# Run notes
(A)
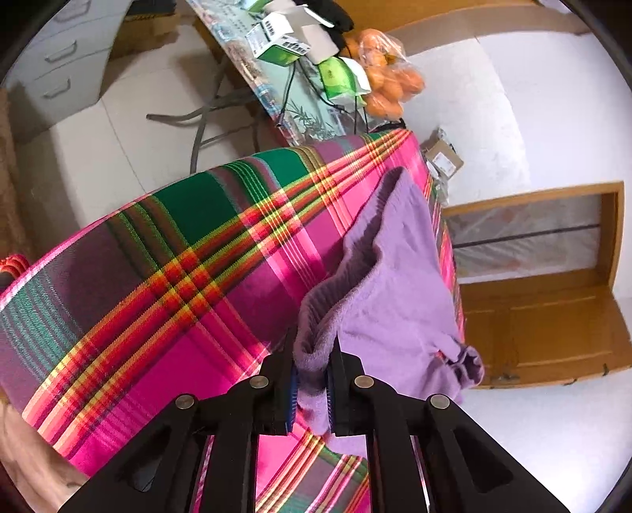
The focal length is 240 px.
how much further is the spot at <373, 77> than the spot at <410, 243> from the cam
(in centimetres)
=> 21.1 cm
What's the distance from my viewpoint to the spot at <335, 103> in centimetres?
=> 47.0 cm
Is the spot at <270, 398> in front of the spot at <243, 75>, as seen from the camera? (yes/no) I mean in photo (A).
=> yes
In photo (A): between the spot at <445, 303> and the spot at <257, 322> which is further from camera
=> the spot at <445, 303>
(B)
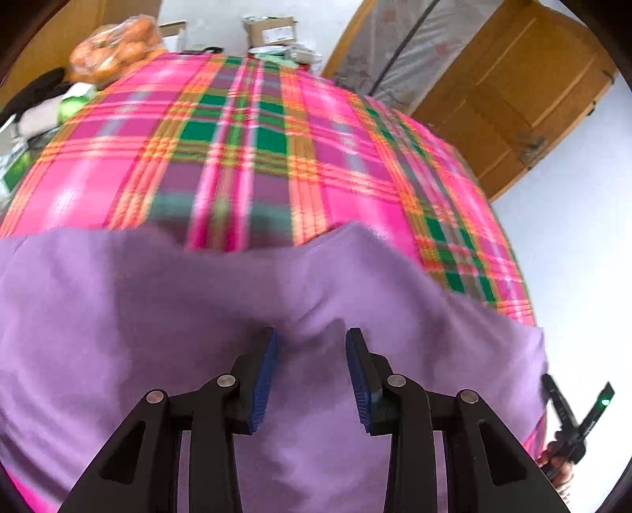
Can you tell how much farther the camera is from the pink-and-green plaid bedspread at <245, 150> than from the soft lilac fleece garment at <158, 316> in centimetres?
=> 9.8 cm
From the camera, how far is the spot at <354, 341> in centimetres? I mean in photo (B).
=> 10.5 cm
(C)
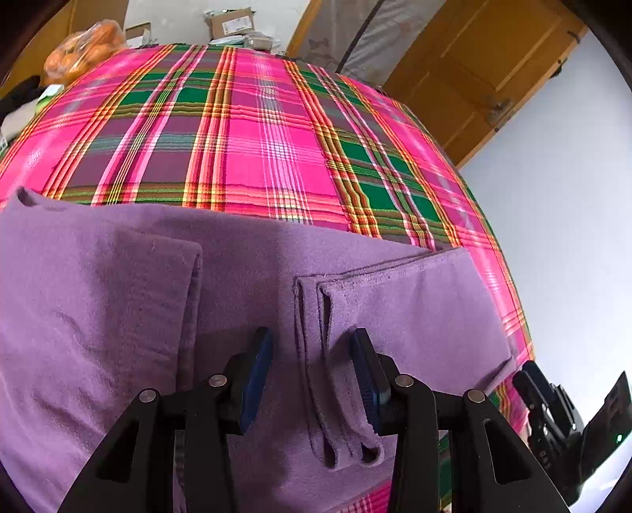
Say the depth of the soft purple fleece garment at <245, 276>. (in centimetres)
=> 12.2 cm
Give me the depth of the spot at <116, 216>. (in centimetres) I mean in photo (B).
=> 12.8 cm
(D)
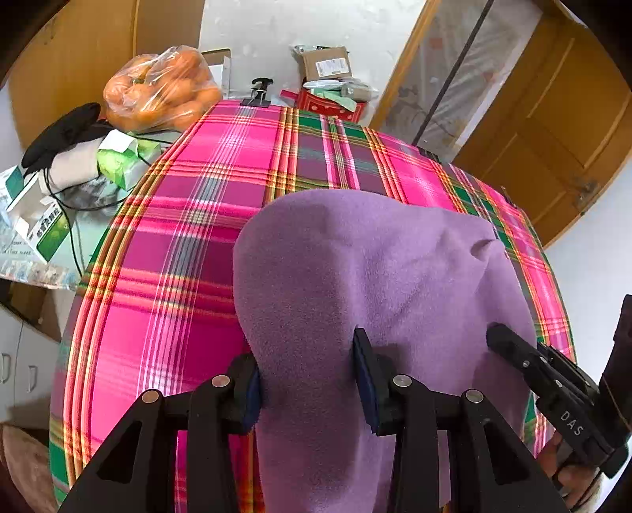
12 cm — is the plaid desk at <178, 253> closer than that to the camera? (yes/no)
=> no
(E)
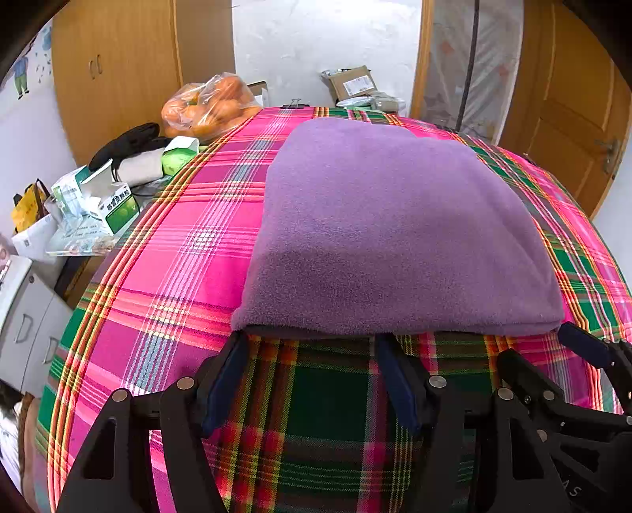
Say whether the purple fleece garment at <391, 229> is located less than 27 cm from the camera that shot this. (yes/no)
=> yes
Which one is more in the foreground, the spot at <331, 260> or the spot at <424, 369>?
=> the spot at <424, 369>
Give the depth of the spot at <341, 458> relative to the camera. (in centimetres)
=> 8.7 cm
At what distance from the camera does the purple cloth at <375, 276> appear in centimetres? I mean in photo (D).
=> 12.7 cm
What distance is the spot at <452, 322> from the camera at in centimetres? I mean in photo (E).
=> 9.4 cm
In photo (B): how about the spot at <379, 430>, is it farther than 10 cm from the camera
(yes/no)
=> no
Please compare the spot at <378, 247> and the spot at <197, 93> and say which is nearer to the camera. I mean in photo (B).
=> the spot at <378, 247>
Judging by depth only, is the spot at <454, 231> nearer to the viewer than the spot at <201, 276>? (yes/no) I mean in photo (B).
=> no
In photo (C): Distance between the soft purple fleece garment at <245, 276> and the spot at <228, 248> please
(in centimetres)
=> 1.8 cm
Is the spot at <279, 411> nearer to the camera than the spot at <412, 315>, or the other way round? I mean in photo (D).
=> the spot at <279, 411>
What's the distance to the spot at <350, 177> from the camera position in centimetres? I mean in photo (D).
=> 27.8 cm
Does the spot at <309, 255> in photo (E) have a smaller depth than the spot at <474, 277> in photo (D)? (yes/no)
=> yes
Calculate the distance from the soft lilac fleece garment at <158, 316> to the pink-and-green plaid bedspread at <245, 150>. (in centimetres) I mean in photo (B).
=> 16.7 cm
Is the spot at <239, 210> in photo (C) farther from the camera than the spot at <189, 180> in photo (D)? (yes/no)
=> no
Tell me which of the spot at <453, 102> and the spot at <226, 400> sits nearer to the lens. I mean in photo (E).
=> the spot at <226, 400>
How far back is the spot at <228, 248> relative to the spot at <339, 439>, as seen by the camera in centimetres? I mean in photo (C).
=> 2.4 cm
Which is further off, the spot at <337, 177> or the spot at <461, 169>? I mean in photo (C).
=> the spot at <461, 169>
